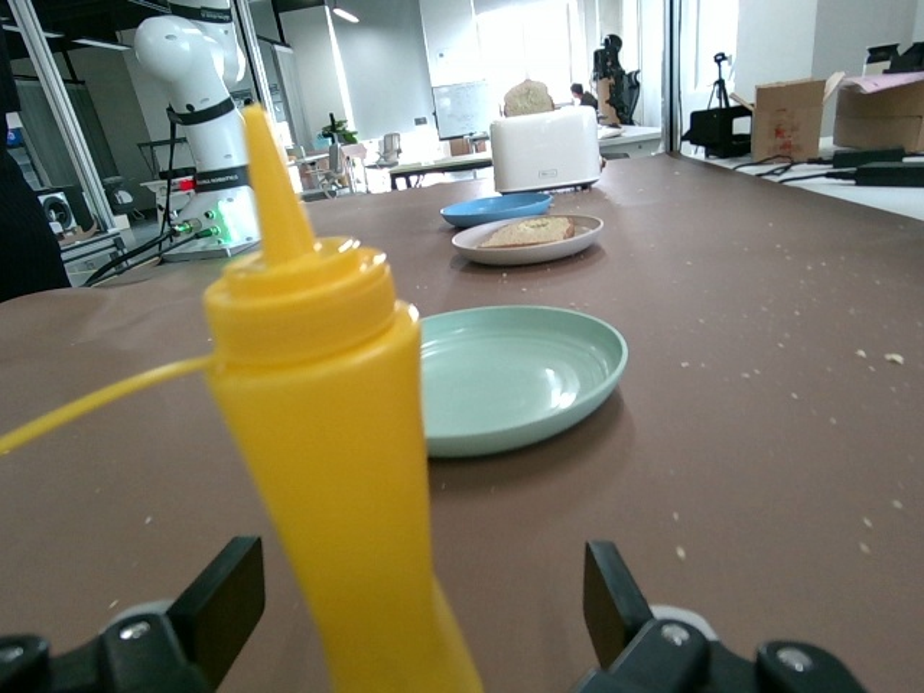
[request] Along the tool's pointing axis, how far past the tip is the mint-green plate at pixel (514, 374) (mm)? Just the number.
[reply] 225
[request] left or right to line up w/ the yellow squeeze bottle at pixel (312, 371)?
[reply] left
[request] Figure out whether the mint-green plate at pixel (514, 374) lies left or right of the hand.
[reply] right
